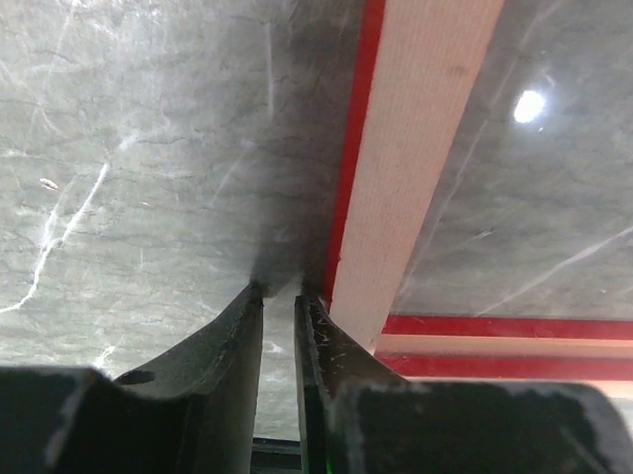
[request] What's the range from the camera to the surface at <442, 225>?
[reply] 12.6 centimeters
[request] Is the surface at <216, 282> farther from the camera than the surface at <91, 193>, or is it the other way around?
[reply] the surface at <216, 282>
[request] Which is further into the scene, the surface at <448, 29> or the surface at <386, 210>?
[reply] the surface at <386, 210>
